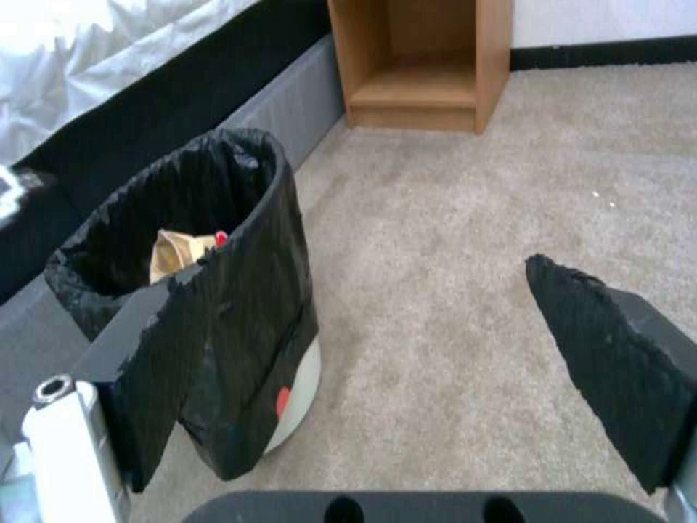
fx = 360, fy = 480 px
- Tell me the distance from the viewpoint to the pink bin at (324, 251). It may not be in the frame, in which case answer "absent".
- absent
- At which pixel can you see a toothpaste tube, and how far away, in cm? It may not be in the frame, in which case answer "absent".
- absent
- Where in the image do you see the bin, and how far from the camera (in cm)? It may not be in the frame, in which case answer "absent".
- (247, 306), 35.9 centimetres
